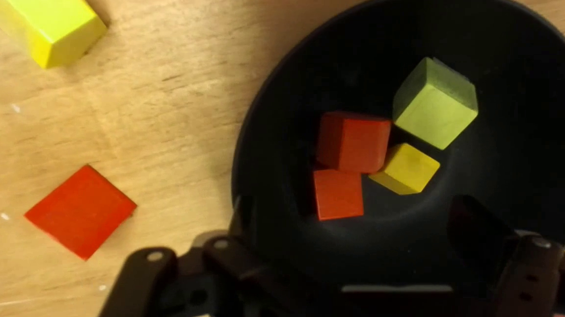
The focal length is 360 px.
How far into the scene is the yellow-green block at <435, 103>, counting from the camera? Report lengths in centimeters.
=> 17.2 cm.
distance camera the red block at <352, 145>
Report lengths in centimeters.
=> 17.8 cm.
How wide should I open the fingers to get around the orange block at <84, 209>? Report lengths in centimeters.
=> 4.4 cm.
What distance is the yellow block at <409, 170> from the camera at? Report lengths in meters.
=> 0.203 m.
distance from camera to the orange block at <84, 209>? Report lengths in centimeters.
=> 20.7 cm.
